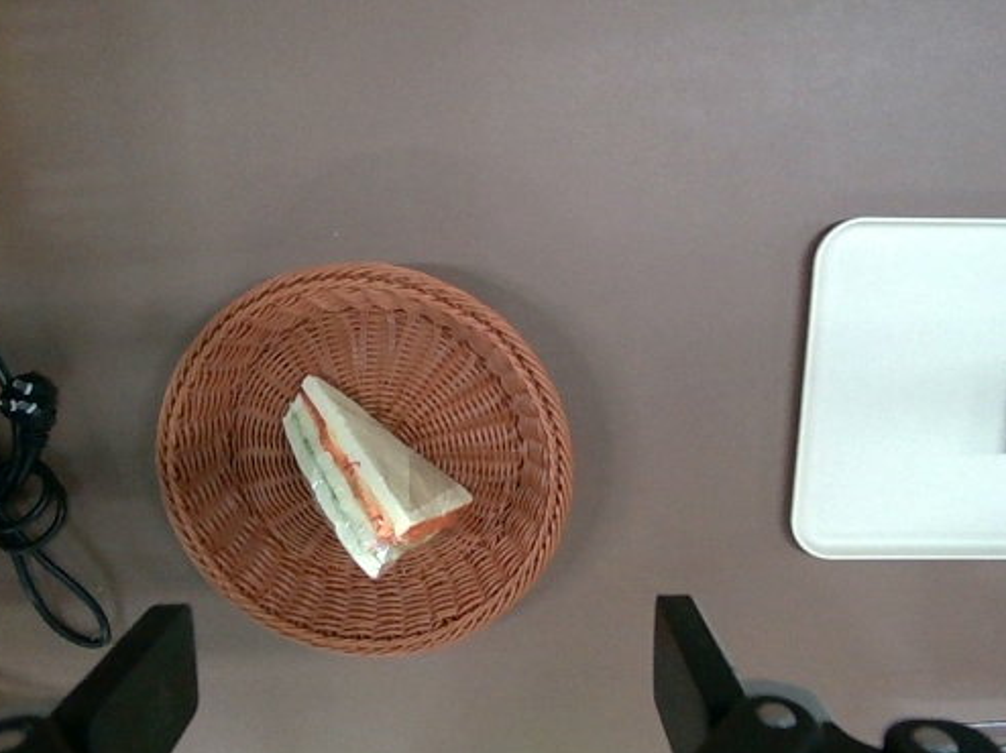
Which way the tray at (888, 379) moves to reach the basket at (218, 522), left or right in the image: left.
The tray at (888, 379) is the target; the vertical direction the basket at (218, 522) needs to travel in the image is up.
